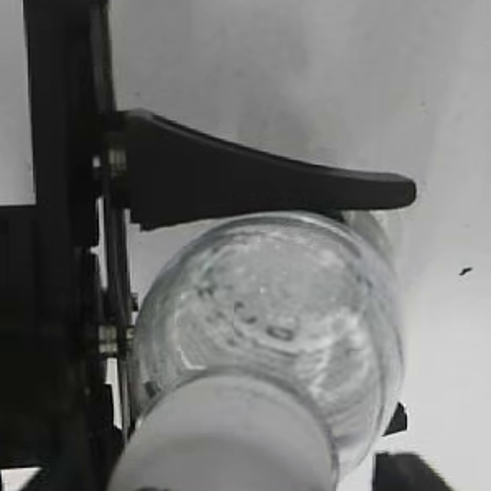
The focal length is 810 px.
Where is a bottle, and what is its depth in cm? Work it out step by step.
Location: (269, 348)
Edges: (138, 393), (378, 434)
Size in the image = √((378 − 138)² + (434 − 393)²) = 243 px
Physical size ≈ 5.1 cm
Depth = focal length × physical size / size in the image = 810 × 5.1 / 243 = 17.0 cm
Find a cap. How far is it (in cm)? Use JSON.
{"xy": [224, 476], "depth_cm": 10.8}
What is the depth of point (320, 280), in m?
0.17
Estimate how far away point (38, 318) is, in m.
0.17
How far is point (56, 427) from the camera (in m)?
0.18
